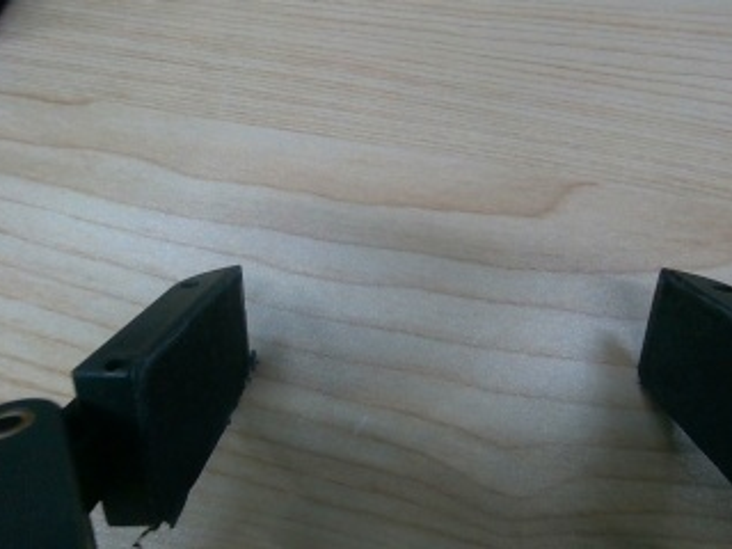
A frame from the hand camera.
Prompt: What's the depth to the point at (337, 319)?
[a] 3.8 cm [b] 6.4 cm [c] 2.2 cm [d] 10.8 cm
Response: [d]

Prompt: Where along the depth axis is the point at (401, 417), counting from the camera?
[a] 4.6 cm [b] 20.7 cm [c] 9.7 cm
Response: [c]

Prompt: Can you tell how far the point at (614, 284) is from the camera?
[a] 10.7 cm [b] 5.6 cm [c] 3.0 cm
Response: [a]

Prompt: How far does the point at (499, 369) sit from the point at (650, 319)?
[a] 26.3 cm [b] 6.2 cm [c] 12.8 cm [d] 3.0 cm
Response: [d]

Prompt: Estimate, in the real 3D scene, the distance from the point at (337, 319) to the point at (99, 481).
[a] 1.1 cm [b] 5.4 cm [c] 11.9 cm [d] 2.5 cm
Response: [b]

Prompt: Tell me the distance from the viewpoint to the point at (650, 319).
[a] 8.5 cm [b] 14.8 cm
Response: [a]

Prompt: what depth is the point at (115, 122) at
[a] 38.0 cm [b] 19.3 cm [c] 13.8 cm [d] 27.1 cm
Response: [c]

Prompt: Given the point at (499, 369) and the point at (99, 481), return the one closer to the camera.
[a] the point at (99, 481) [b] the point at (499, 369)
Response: [a]

